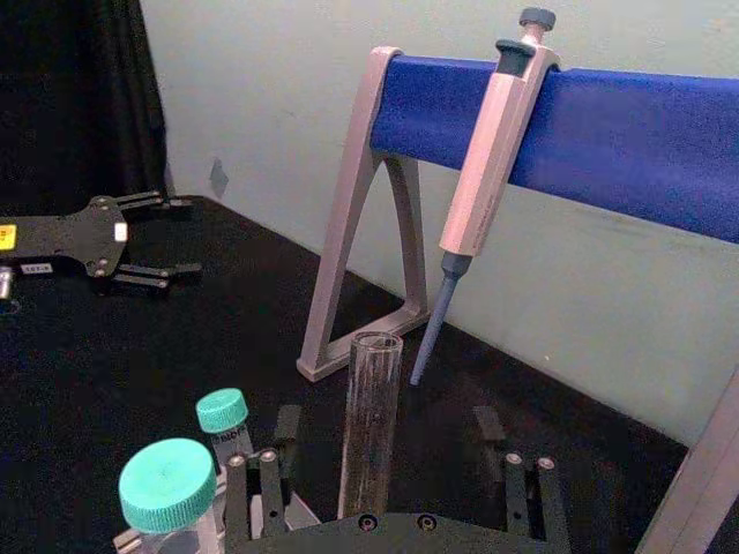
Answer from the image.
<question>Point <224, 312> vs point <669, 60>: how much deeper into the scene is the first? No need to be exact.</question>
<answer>0.20 metres</answer>
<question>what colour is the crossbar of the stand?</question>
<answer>The crossbar is blue.</answer>
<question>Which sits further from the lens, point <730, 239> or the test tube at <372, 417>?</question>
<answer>Point <730, 239></answer>
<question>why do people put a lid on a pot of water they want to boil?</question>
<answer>The lid traps heat, so the water boils faster.</answer>
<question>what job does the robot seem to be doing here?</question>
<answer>Handling lab tubes</answer>
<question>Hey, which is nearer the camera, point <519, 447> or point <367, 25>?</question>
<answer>Point <519, 447></answer>
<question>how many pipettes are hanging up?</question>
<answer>There is one pipette hanging up.</answer>
